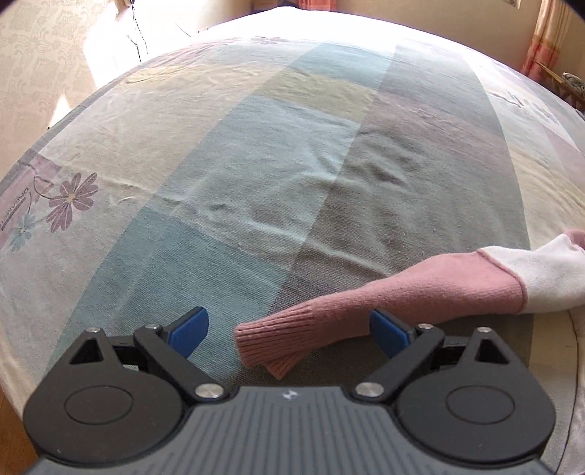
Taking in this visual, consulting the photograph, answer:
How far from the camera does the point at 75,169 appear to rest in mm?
308

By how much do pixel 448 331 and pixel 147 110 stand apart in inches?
19.96

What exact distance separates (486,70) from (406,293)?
0.933 meters

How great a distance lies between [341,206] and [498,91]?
63.6 cm

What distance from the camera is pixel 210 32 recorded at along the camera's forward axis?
682 millimetres

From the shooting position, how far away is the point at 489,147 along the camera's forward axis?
0.311 meters

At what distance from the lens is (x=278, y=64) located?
1.447ft

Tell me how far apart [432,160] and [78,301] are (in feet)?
1.362

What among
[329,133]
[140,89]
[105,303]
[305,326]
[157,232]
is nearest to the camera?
[305,326]

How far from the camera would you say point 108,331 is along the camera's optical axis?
0.186 meters

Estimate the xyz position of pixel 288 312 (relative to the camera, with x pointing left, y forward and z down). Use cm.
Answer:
(0.1, 16.1, 3.9)

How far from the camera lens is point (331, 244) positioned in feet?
0.748

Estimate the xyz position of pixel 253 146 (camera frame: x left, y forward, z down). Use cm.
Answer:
(4.1, 29.7, -11.5)

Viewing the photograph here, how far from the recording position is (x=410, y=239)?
22.8 cm

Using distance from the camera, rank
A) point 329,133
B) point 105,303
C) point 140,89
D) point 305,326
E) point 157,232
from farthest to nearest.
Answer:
point 140,89 > point 329,133 > point 157,232 > point 105,303 > point 305,326

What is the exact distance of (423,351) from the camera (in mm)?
73

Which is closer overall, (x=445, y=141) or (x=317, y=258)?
(x=317, y=258)

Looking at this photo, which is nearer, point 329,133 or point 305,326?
point 305,326

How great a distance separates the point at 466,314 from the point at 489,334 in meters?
0.096

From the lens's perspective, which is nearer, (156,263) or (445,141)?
(156,263)

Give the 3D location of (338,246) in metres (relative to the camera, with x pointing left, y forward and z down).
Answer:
(-0.041, 0.227, -0.001)

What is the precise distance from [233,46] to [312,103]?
391mm

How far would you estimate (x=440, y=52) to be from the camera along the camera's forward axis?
1.974 ft
